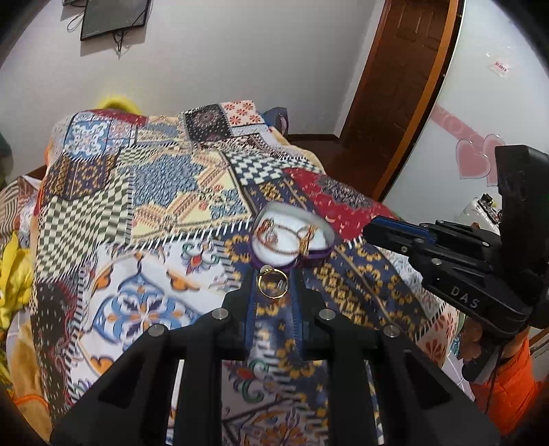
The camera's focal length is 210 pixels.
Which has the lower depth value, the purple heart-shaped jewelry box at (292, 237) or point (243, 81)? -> The purple heart-shaped jewelry box at (292, 237).
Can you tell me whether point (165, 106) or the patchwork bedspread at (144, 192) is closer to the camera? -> The patchwork bedspread at (144, 192).
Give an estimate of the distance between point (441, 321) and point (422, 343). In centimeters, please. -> 5.1 cm.
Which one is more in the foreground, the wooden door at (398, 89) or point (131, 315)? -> Point (131, 315).
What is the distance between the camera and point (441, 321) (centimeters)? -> 19.0 cm.
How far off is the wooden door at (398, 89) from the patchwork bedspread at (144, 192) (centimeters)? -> 195.6 cm.
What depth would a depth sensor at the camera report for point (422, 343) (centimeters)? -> 17.2 cm.
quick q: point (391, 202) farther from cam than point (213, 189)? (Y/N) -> Y.
